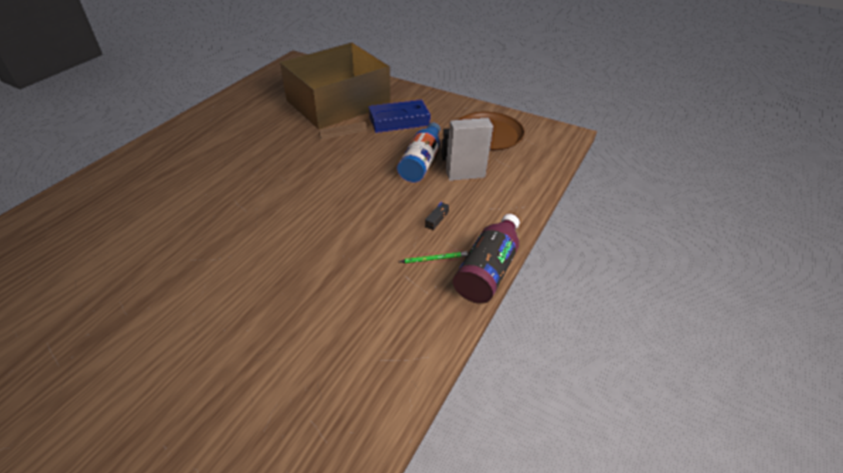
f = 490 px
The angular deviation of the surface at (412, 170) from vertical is 1 deg.
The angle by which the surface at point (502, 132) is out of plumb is 90 deg.
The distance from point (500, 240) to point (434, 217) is 6.0 inches.
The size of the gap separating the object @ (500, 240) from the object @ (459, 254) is 0.7 inches.
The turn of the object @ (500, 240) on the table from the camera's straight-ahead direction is 25 deg.
